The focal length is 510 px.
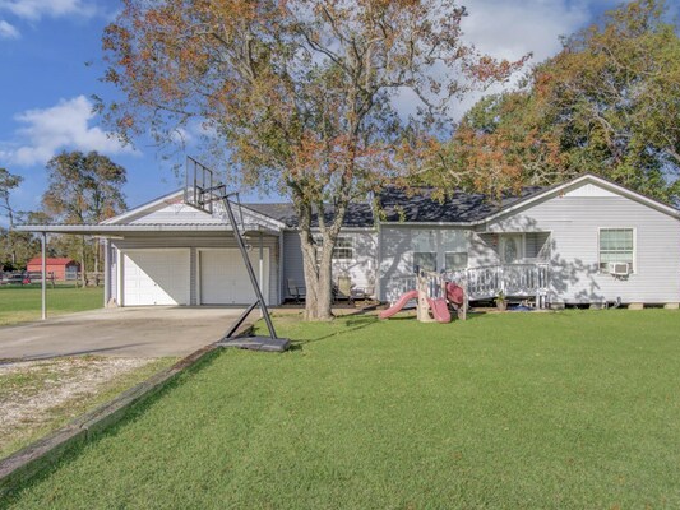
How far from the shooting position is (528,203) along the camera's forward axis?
16.4 meters

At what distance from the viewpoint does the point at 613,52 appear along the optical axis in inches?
866

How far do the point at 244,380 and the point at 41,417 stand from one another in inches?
87.3

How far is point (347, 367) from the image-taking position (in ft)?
24.0

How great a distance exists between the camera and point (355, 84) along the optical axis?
1305cm

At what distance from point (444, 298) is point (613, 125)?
48.6 feet

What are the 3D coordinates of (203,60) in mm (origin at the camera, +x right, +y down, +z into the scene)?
(-3277, -4685, 12512)

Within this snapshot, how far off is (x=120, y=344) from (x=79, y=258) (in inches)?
1669

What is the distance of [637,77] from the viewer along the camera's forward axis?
21.7 metres

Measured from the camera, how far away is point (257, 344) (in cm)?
855

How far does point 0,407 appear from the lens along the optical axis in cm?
560

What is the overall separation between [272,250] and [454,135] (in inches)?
312

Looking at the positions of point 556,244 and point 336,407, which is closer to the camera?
point 336,407

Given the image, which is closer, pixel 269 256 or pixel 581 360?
pixel 581 360

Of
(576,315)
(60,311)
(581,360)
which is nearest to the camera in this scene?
(581,360)

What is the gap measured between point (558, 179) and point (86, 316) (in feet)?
64.3

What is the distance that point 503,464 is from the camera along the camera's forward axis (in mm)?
3729

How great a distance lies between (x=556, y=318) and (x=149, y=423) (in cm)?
1178

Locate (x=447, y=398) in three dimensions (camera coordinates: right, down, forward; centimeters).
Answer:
(118, 157, 559)

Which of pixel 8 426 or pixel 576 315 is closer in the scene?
pixel 8 426

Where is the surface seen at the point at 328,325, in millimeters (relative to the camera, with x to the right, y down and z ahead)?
(-268, 1700, 12364)

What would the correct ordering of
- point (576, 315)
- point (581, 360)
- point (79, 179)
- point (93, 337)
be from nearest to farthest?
point (581, 360), point (93, 337), point (576, 315), point (79, 179)

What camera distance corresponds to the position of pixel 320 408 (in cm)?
526
